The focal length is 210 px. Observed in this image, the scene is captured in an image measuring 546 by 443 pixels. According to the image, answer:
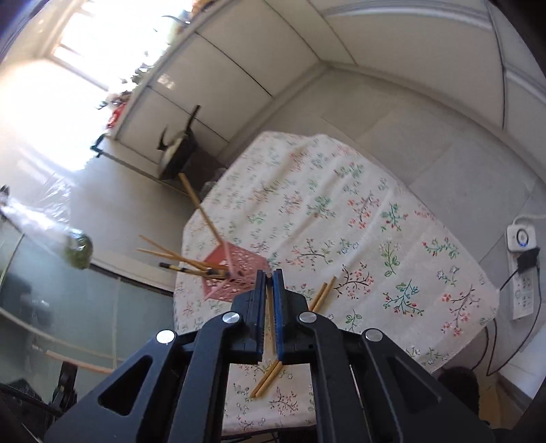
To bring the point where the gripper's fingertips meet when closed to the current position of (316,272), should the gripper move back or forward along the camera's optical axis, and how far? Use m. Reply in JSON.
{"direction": "forward", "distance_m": 0.182}

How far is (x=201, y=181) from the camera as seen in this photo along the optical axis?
1.130 m

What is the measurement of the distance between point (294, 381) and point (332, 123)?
929mm

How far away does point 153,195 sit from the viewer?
1.033 metres

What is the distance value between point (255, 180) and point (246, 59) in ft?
3.046

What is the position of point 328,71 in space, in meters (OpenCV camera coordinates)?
(0.372, -0.978, 1.036)

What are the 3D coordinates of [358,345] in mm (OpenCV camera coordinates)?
(34, 46, 65)

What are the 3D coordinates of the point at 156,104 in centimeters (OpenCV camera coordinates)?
(-65.7, -70.8, 94.7)

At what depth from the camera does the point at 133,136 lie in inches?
40.30

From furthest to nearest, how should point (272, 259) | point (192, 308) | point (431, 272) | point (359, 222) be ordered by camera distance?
point (192, 308)
point (272, 259)
point (359, 222)
point (431, 272)

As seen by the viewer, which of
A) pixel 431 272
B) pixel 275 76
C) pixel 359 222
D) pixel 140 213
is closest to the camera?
pixel 431 272

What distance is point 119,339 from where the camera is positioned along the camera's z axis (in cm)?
39.0

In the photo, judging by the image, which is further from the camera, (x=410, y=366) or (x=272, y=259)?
(x=272, y=259)

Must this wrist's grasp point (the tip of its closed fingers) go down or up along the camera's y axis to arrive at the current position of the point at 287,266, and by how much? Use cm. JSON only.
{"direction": "down", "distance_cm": 3.4}

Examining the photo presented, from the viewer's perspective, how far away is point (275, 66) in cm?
98.8

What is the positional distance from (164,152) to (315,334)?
118.9 cm

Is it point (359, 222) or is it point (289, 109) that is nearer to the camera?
point (359, 222)

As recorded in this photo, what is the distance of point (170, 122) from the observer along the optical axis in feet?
3.463

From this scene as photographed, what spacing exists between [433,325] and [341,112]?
0.910 m

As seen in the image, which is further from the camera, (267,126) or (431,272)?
(267,126)

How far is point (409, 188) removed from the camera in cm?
49.9

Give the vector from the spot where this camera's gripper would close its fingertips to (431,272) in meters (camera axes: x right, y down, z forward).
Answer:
(0.193, 0.020, 0.063)

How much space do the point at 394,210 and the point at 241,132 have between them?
3.975 ft

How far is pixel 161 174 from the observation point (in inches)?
38.13

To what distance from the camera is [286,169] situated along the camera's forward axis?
1.498ft

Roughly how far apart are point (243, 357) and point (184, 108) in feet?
4.294

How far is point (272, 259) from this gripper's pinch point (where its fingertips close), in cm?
25.4
